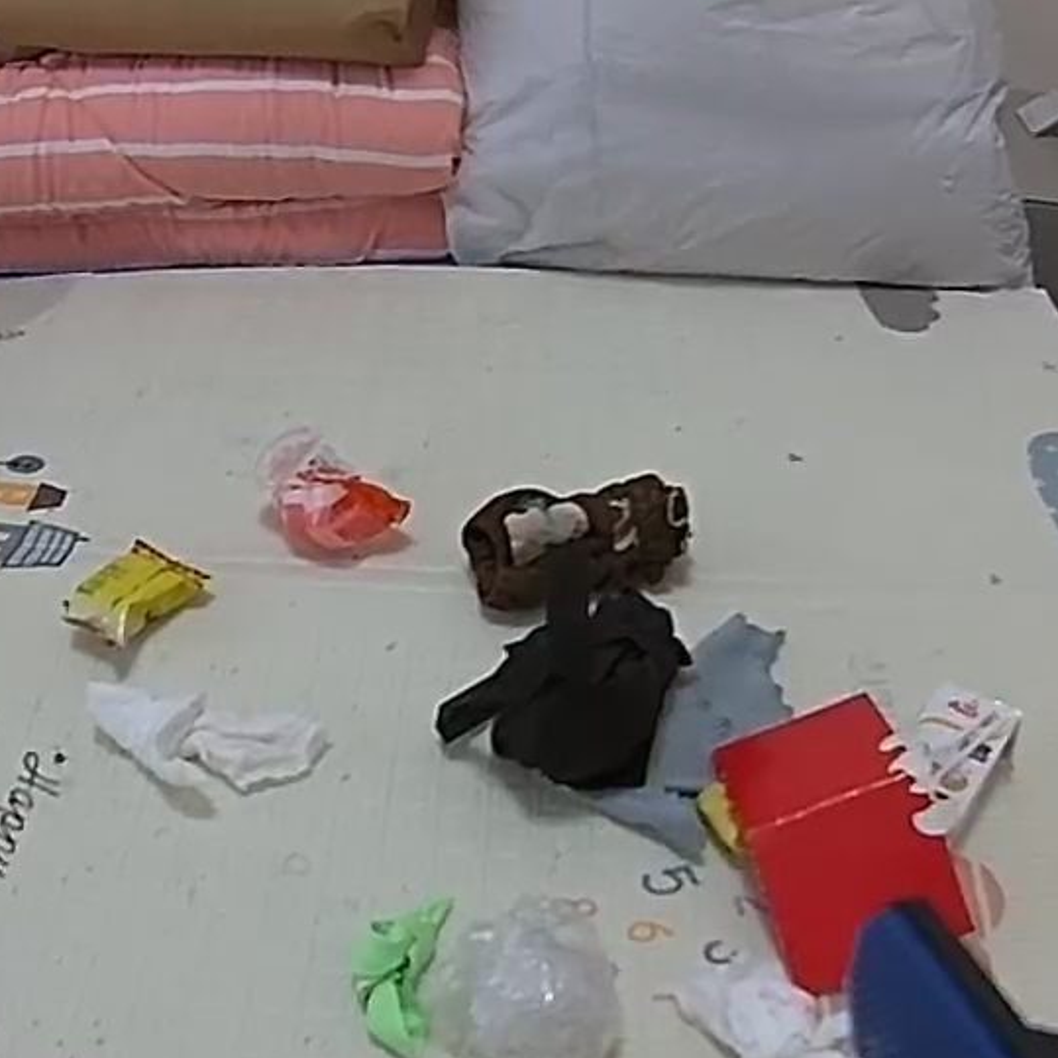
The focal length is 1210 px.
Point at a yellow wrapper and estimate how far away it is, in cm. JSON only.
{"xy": [138, 595], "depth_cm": 68.3}
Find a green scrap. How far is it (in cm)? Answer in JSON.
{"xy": [399, 978], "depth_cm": 50.6}
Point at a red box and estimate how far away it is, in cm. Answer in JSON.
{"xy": [835, 829], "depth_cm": 50.9}
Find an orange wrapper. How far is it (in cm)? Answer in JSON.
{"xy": [330, 495], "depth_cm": 71.3}
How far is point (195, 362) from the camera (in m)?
0.93
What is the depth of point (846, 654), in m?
0.65
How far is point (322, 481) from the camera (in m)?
0.72
